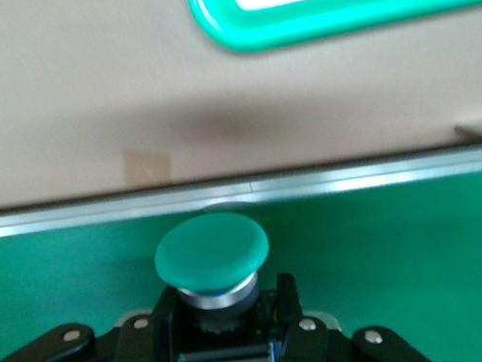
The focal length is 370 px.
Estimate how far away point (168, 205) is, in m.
0.165
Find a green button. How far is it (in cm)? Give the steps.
Pixel: (207, 254)
Edge pixels: (156, 252), (266, 252)
Size in the image = 266 - 156 = 110 px
True size ≈ 3.8 cm
Depth = focal length · true size / size in the image = 370 · 3.8 / 110 = 12.8 cm
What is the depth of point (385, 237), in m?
0.166
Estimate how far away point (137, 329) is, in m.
0.114
